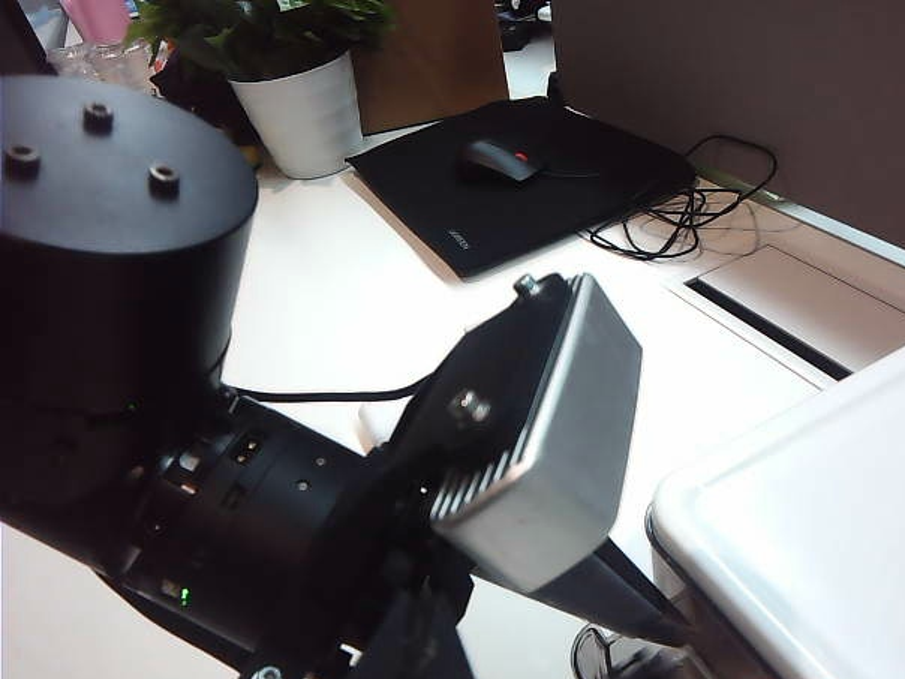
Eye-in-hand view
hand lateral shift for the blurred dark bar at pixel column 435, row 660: 0.3 cm to the right
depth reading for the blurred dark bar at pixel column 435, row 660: 8.3 cm
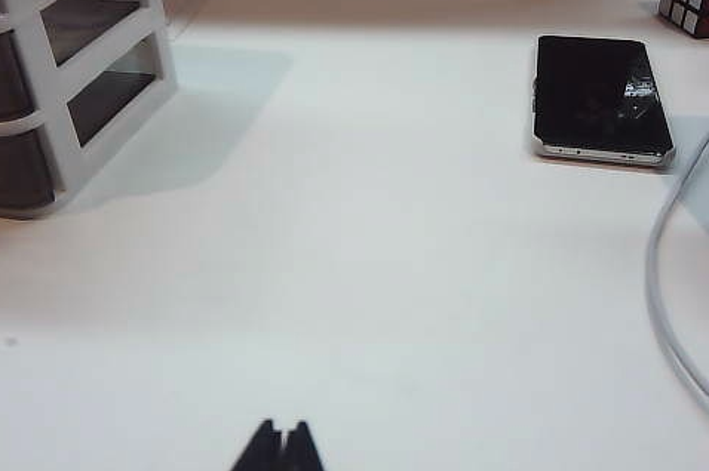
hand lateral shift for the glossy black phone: 16.2 cm to the right
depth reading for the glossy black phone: 43.0 cm
